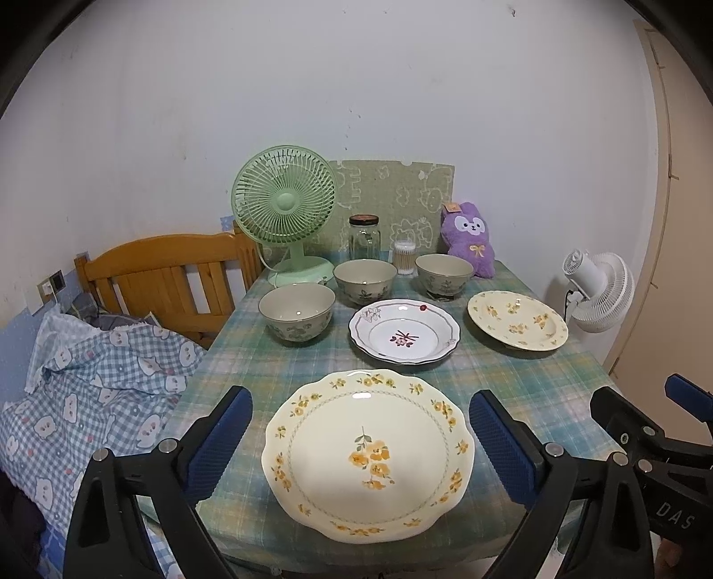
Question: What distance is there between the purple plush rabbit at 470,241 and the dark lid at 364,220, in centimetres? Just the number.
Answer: 27.6

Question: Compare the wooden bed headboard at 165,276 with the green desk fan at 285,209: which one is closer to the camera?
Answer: green desk fan

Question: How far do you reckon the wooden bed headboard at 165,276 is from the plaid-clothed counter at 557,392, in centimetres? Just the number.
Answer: 109.8

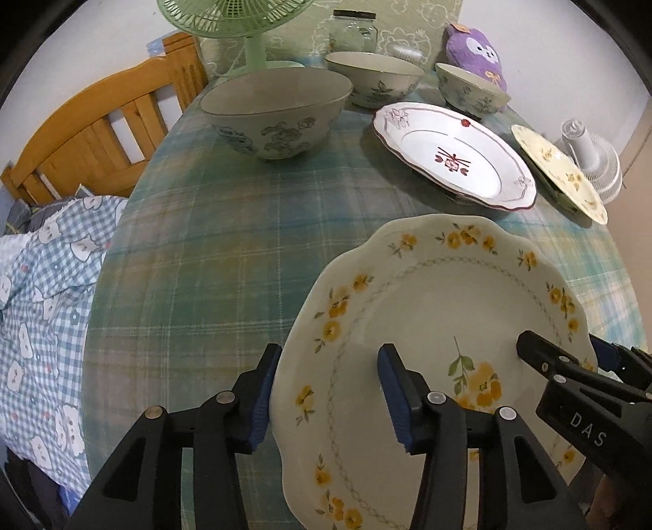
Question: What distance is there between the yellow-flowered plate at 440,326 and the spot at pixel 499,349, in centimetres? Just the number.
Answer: 4.6

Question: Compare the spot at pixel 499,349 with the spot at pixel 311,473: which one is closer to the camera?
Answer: spot at pixel 311,473

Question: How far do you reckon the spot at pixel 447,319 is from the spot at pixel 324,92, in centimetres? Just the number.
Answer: 20.9

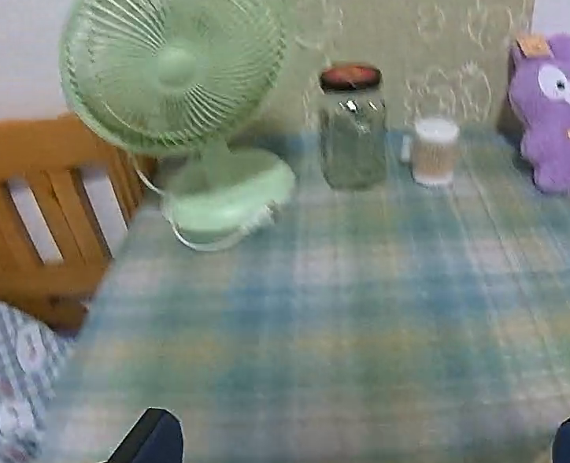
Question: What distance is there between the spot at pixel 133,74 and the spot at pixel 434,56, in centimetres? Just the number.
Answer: 40.5

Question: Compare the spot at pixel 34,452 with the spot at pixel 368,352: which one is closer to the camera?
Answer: spot at pixel 368,352

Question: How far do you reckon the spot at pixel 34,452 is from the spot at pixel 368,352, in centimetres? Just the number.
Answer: 50.8

